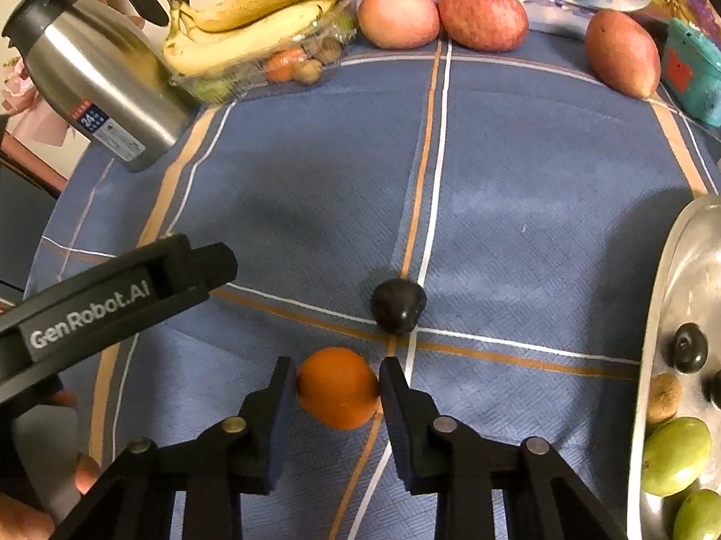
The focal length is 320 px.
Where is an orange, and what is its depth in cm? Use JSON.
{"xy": [337, 385], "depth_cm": 11.5}
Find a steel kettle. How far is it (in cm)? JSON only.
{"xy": [132, 112], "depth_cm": 23.0}
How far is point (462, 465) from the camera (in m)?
0.061
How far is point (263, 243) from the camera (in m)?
0.195
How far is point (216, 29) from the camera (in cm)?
22.1
